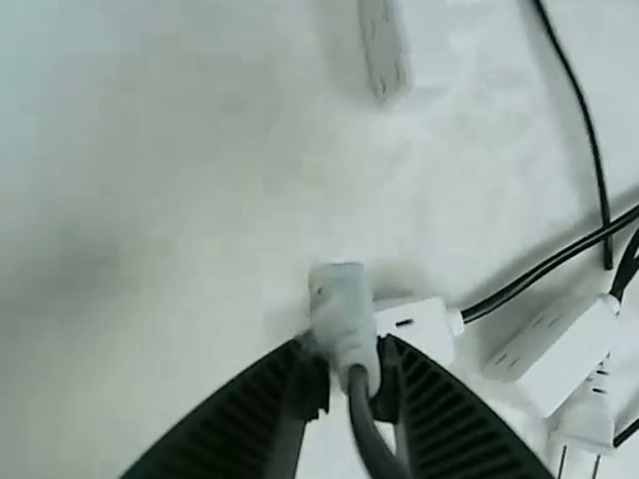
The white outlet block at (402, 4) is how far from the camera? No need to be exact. Its depth is about 22 centimeters.
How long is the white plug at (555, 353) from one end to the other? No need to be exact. Looks like 6 centimeters.
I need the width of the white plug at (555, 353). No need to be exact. It's about 3 centimeters across.
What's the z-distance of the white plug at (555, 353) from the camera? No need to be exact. 22 centimeters.
